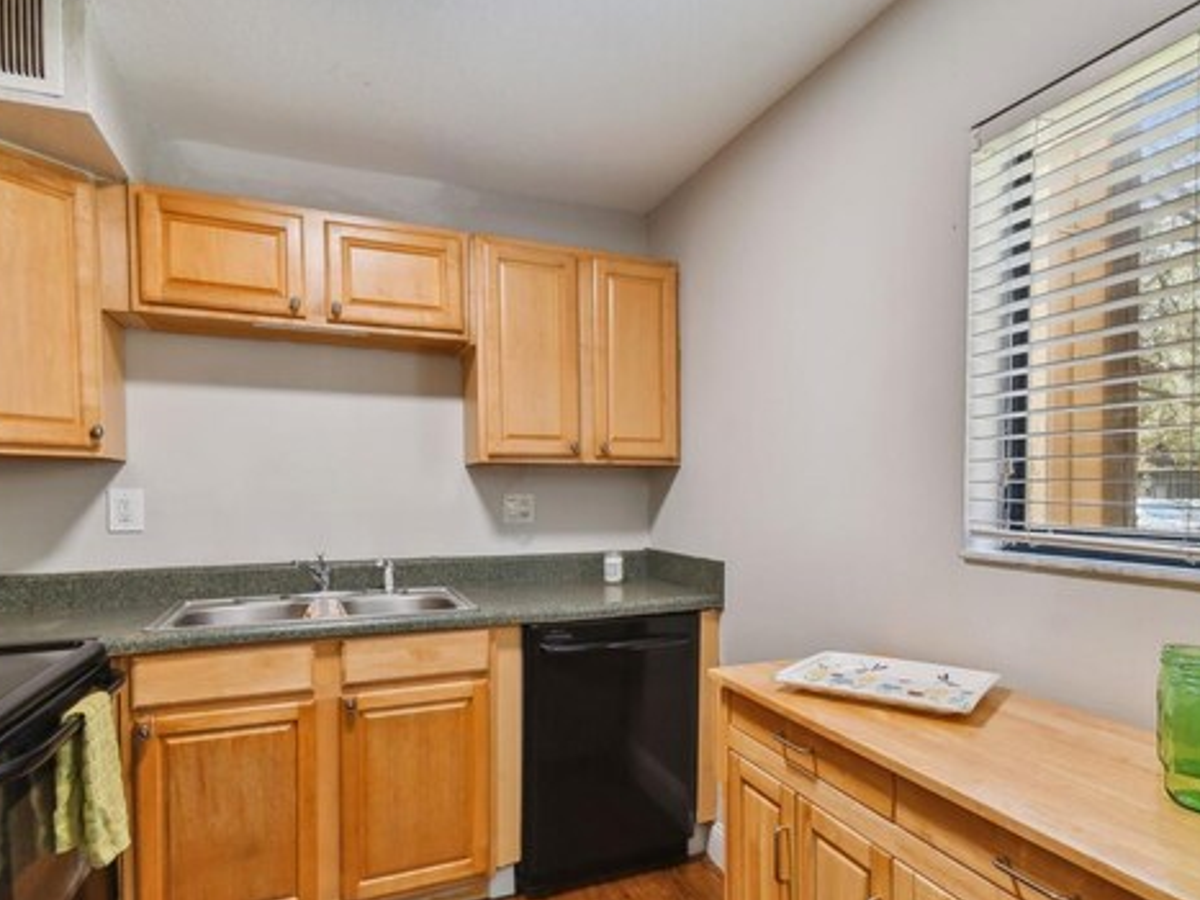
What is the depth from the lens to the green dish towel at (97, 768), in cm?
156.7
